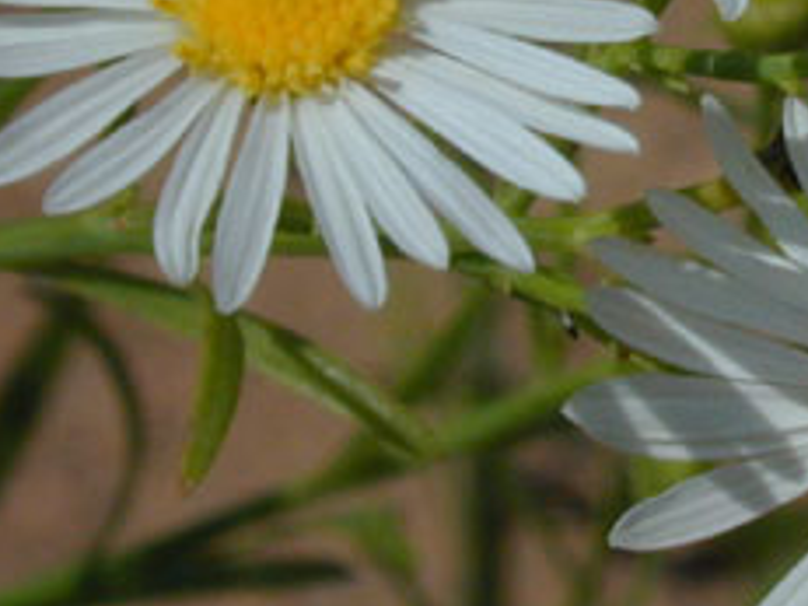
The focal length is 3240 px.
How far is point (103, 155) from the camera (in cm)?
9.4
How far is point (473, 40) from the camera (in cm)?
9.9
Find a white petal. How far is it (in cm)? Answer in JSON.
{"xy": [711, 418], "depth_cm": 9.8}
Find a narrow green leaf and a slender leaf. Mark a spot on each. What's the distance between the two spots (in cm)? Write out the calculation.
Narrow green leaf: pixel (260, 352), depth ≈ 9.5 cm
Slender leaf: pixel (215, 397), depth ≈ 8.9 cm
Offset in the image plane ≈ 0.1 cm
Depth offset = 9.5 − 8.9 = 0.6 cm
Distance = √(offset in the image plane² + depth offset²) = √(0.1² + 0.6²) = 0.6 cm
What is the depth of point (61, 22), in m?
0.10
